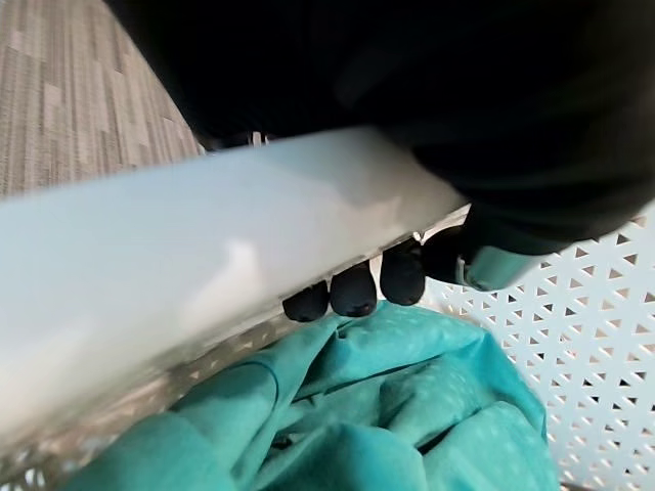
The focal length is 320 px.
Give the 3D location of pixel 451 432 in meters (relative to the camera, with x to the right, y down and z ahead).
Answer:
(0.056, 0.080, 0.152)

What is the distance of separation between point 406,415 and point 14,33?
1.213m

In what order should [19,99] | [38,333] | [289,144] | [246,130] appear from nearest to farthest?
1. [38,333]
2. [289,144]
3. [246,130]
4. [19,99]

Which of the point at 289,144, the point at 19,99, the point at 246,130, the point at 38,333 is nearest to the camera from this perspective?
the point at 38,333

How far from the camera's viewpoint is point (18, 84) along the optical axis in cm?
72.2

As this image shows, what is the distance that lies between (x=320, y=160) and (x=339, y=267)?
2.3 cm

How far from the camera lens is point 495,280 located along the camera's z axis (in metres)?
0.107

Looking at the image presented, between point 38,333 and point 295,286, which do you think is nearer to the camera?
point 38,333

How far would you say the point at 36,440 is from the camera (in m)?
0.090

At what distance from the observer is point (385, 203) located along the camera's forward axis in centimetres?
7.2

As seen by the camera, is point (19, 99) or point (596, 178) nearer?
point (596, 178)

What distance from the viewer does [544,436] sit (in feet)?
0.640

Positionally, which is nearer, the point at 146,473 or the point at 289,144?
the point at 289,144

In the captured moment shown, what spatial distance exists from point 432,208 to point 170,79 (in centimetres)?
6.8

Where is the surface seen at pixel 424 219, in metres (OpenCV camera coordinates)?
(0.023, -0.012, 0.083)

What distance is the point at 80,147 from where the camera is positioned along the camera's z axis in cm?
76.4

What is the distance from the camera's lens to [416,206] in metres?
0.078

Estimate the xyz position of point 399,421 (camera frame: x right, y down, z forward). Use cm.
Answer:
(3.0, 7.2, 14.7)

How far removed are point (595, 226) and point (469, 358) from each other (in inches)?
6.39

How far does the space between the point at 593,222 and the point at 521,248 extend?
19 mm

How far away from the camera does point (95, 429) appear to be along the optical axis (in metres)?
0.115

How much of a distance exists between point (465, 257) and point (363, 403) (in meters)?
0.092

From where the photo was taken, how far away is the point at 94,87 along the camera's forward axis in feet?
2.861
